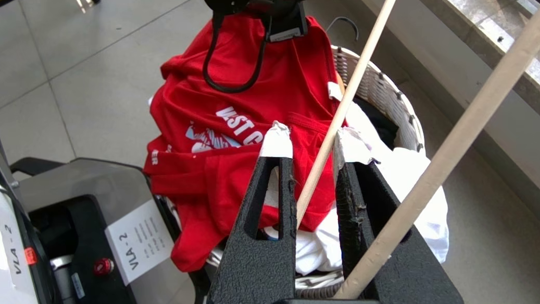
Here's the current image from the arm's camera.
how far between point (x=166, y=229) and point (x=27, y=217)
I need it in inches. Say it as you would aloud.
eight inches
Give me the difference in range between point (x=450, y=39) and point (x=185, y=287), the first being farther. I need it in inches. Say it as you would aloud.
four inches
What is the true 3D distance from point (x=450, y=39) to point (x=305, y=154)? I need it in inches. Say it as you would aloud.
seventeen inches
distance point (x=324, y=57) and point (x=58, y=88)
I need it in inches. Say it as you would aloud.
thirty-six inches
how far behind point (x=305, y=154), depth-wise, is point (x=324, y=57)? I need it in inches. Say it as you would aloud.
three inches
Pick the nearer of point (x=27, y=217) and point (x=58, y=88).
point (x=27, y=217)
Depth to point (x=166, y=229), please. I need it in inches. Say it as you would aloud.
twenty-two inches
